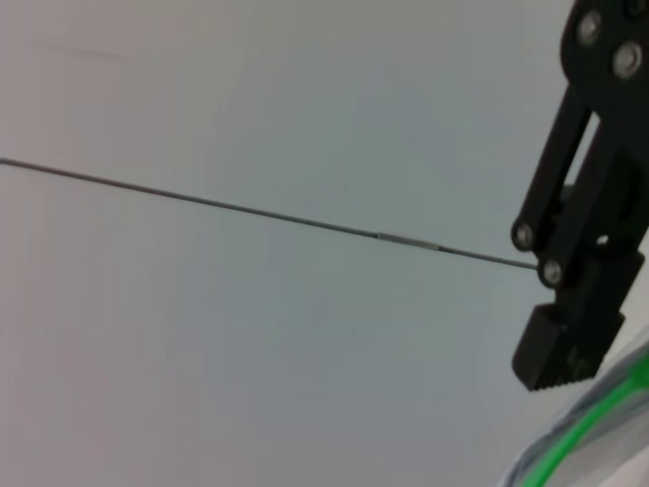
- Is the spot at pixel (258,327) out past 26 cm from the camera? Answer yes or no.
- yes
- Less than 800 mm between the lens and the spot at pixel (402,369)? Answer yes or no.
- yes
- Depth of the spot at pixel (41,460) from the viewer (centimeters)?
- 37.2 cm
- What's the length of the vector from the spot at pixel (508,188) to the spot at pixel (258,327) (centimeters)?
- 19.4 cm
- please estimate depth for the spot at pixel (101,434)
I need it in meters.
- 0.378 m
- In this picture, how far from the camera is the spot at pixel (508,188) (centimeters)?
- 42.4 cm
